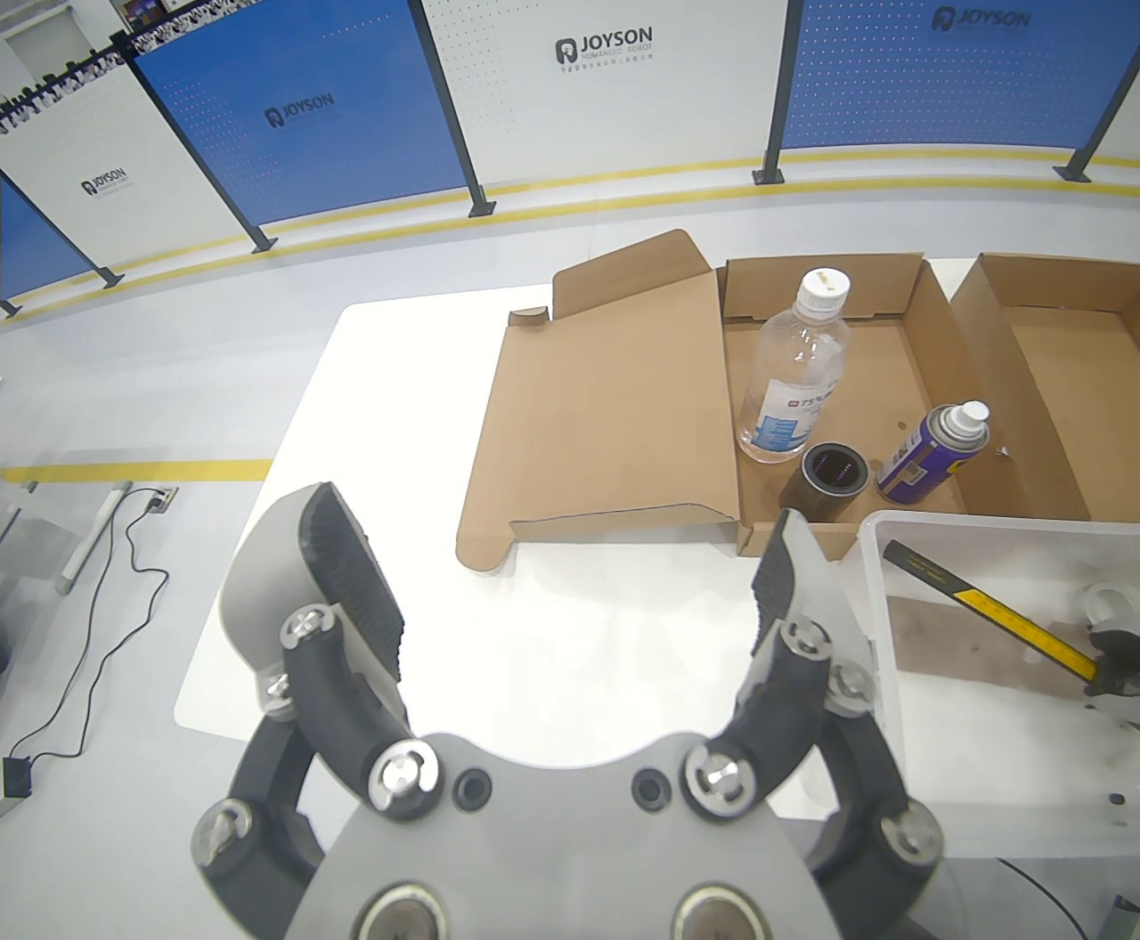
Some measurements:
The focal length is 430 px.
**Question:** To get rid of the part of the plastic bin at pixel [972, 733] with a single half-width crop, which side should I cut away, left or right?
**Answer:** right

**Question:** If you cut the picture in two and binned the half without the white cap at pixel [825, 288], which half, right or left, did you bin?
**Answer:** left

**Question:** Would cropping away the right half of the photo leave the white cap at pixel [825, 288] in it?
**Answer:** no

